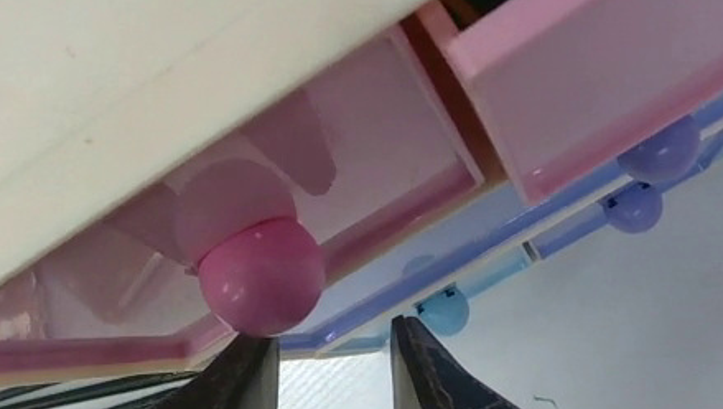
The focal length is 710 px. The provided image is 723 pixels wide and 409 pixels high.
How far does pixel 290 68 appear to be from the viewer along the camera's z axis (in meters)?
0.078

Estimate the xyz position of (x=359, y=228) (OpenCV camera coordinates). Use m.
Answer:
(0.000, 0.004, 0.124)

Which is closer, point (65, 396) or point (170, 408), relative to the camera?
point (170, 408)

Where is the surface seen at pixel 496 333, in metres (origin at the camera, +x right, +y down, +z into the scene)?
(0.055, 0.053, 0.291)

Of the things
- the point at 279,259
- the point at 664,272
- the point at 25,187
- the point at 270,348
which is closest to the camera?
the point at 25,187

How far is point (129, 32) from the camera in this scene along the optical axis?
0.090 meters

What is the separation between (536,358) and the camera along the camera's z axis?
0.932ft

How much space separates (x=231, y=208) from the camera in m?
0.104

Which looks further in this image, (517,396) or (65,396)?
(65,396)

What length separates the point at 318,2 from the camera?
0.260ft

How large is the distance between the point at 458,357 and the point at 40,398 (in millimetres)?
211

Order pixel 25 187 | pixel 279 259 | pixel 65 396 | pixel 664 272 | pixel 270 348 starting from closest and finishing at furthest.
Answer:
1. pixel 25 187
2. pixel 279 259
3. pixel 270 348
4. pixel 664 272
5. pixel 65 396

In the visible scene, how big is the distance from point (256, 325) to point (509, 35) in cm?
6.1

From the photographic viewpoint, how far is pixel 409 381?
0.116 m

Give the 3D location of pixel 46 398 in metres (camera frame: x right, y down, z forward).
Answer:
(-0.158, 0.097, 0.346)

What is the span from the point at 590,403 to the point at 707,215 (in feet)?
0.279

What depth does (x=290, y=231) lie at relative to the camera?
111 millimetres

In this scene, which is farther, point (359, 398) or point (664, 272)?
point (359, 398)

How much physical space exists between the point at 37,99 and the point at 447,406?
0.067 metres

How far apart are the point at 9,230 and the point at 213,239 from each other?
0.032 metres

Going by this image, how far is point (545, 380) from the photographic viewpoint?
11.08 inches

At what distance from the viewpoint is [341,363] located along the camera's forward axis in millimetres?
307

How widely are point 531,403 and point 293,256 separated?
0.203 meters
